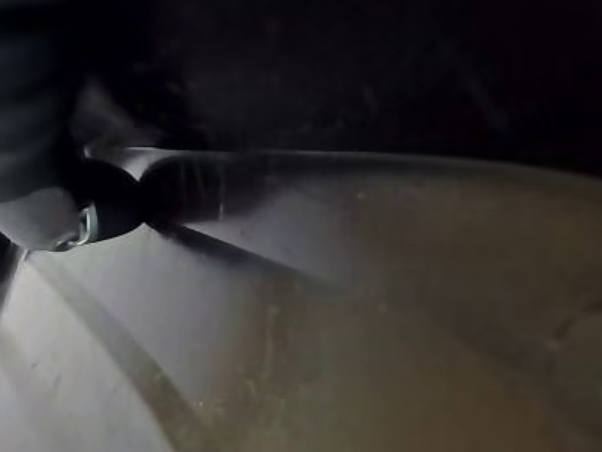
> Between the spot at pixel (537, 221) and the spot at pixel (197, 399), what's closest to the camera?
spot at pixel (537, 221)
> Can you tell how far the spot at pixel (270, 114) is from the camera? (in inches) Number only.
3.1
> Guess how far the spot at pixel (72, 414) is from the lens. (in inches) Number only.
5.2
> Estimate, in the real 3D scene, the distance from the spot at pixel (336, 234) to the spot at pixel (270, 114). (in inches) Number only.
1.0
